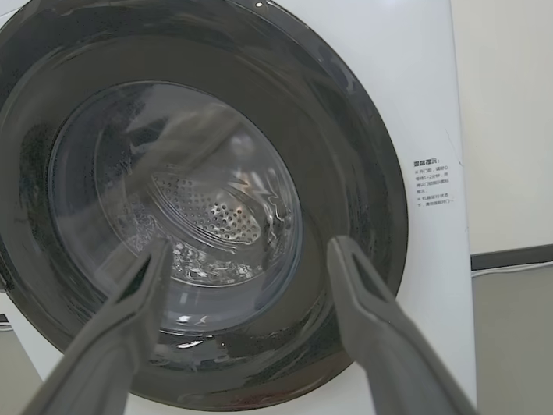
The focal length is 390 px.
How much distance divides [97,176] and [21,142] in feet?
0.293

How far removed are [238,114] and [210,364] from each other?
293 millimetres

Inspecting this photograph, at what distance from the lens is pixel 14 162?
1.327ft

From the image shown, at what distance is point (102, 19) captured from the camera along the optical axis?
303mm

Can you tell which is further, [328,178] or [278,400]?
[278,400]

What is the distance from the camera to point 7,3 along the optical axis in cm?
32.3

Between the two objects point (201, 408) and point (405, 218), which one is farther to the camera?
point (201, 408)

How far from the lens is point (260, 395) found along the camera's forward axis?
459 mm

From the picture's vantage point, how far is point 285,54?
0.295 m

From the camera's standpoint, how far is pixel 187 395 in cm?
48.1

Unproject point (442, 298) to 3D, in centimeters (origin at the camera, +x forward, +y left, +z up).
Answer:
(41.2, -16.9, -9.3)

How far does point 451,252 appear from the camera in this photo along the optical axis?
1.269 ft

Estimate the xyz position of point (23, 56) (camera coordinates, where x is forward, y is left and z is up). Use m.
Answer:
(0.321, 0.232, 0.138)

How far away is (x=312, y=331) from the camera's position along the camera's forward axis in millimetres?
407

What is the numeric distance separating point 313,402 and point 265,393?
0.081 meters

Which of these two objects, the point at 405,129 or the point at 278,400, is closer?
the point at 405,129

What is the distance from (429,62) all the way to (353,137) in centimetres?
8.7

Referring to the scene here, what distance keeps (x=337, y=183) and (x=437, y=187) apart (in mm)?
96

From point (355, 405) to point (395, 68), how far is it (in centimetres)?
40.1

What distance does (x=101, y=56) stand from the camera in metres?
0.330

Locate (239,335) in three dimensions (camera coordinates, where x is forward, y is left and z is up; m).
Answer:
(0.437, 0.042, -0.144)
